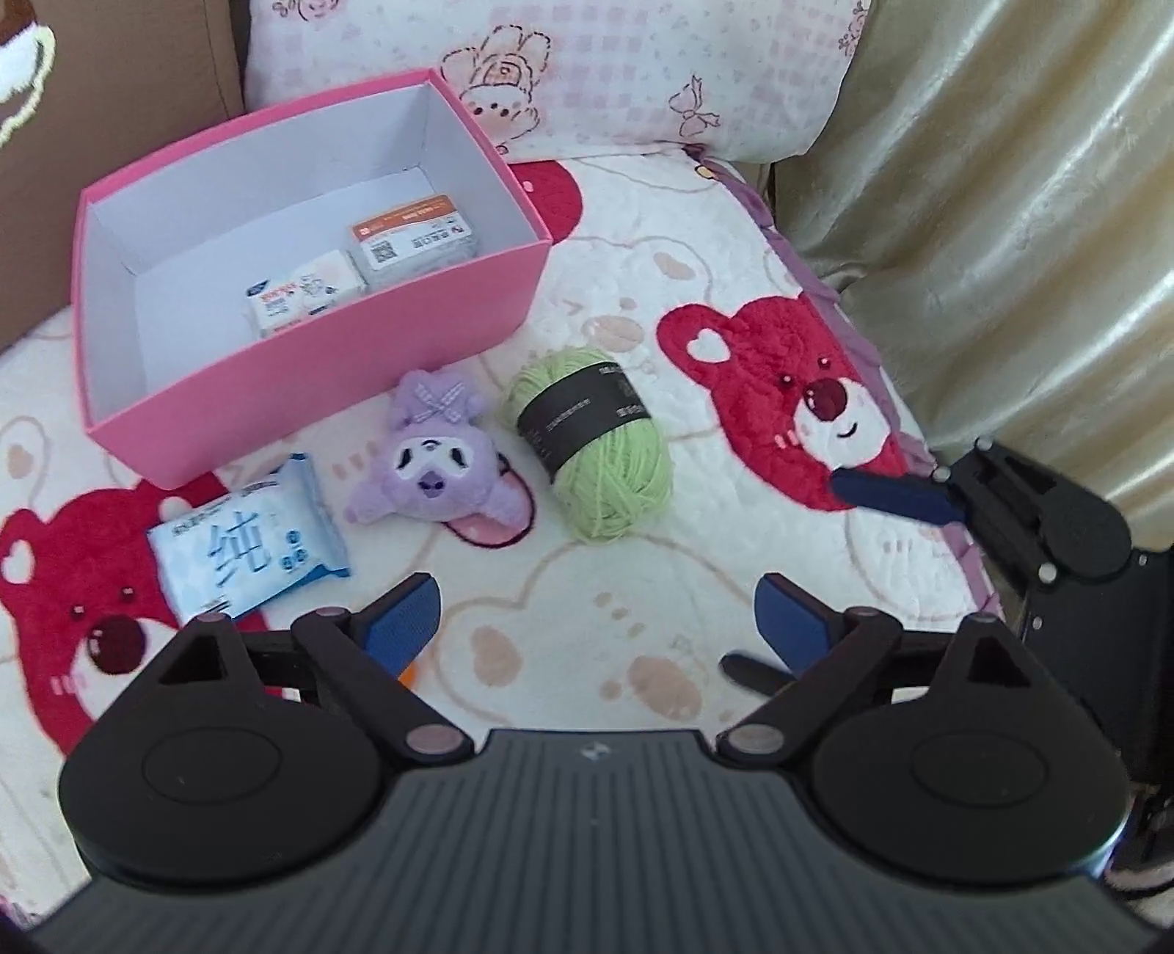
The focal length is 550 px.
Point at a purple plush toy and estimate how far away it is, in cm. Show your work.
Position in the image: (438, 465)
Endpoints: (436, 521), (442, 370)
Apparent size = √((442 − 436)² + (521 − 370)²) = 151 px
Actual size ≈ 9.4 cm
Distance = focal length × actual size ÷ apparent size = 550 × 9.4 ÷ 151 = 34.2 cm
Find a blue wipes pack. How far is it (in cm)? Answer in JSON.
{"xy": [263, 541], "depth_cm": 28.2}
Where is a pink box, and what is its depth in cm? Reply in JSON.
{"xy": [181, 389], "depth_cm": 21.4}
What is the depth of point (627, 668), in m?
0.325
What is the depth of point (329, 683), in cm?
7.3
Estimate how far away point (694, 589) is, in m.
0.356
